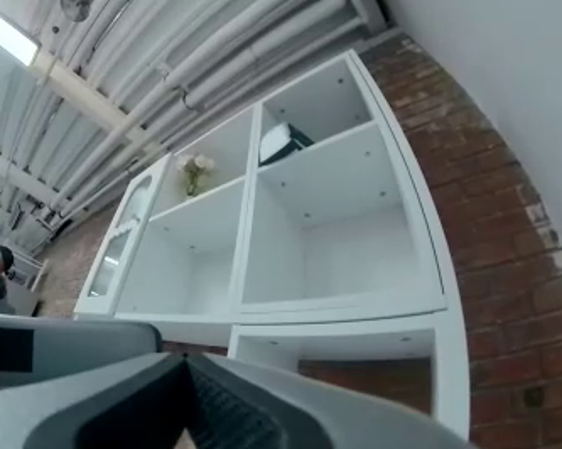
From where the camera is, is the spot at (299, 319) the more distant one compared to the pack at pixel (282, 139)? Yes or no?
no
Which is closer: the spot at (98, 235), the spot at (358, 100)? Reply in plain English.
The spot at (358, 100).
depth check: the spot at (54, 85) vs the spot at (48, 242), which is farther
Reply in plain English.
My answer is the spot at (48, 242).
